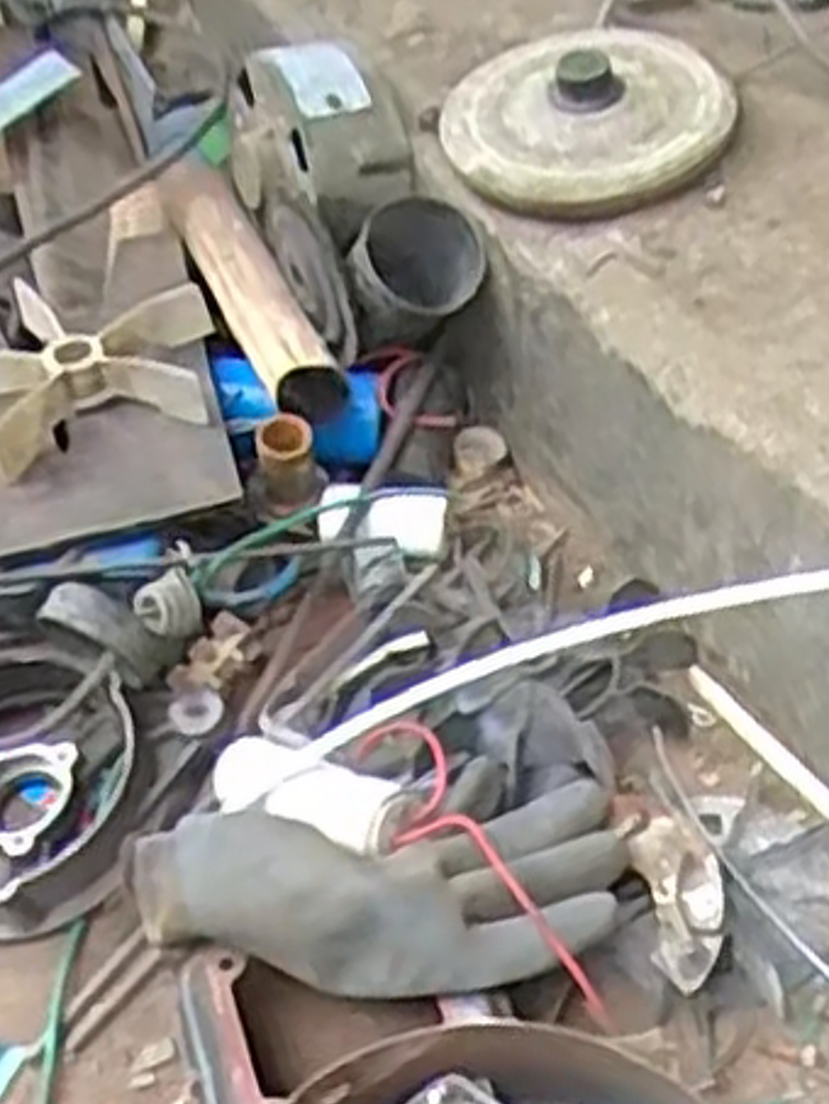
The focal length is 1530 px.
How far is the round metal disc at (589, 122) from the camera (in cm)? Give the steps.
Endpoints: (440, 146), (737, 103)
Real size: about 14.7 cm
Size in the image = sqrt((737 - 440)^2 + (146 - 103)^2) = 300 px
Depth = focal length * real size / size in the image = 1530 * 14.7 / 300 = 75.0 cm
